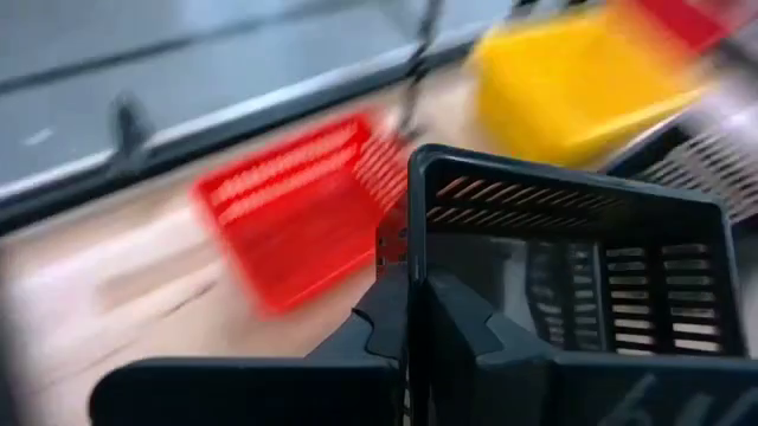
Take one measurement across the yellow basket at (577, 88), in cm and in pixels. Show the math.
Physical size ≈ 16.5 cm
Edges: (479, 110), (672, 71)
Size in pixels = √((672 - 479)² + (110 - 71)²) = 197 px
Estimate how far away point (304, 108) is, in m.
0.365
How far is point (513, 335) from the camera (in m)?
0.065
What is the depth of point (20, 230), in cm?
27.3
